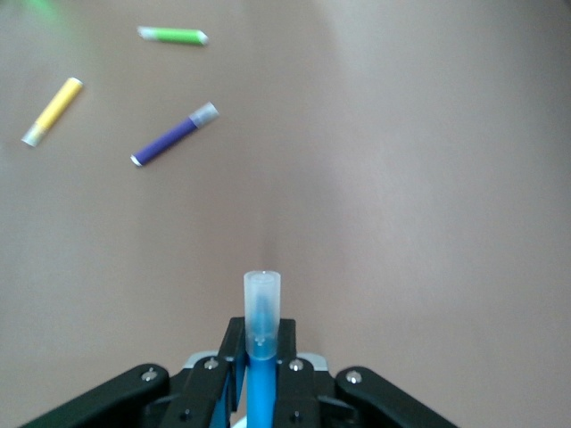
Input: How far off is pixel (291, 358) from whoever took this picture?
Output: Around 0.122m.
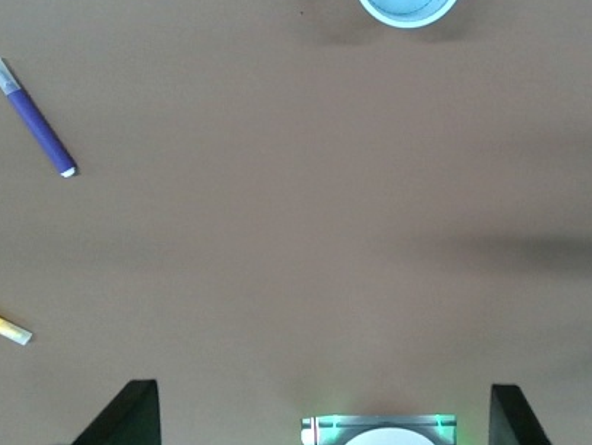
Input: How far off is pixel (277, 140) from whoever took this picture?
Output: Around 0.591m.
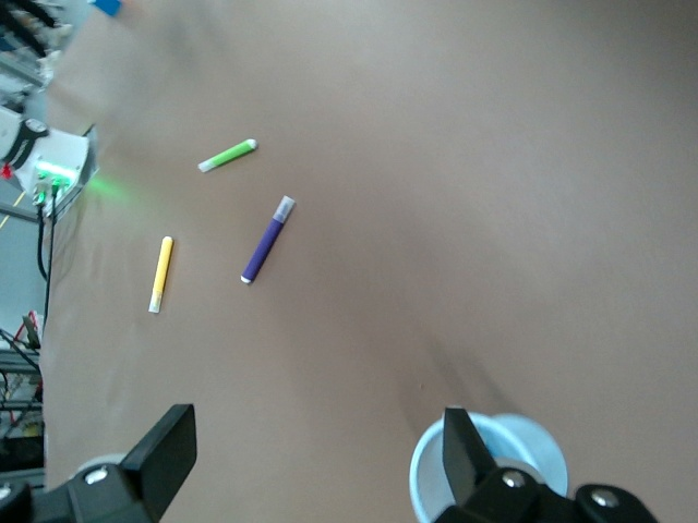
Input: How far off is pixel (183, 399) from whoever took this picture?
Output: Around 0.609m.
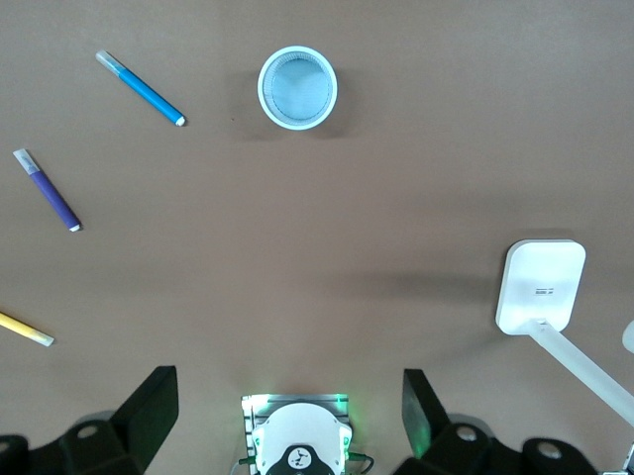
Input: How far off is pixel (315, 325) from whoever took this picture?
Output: Around 0.653m.
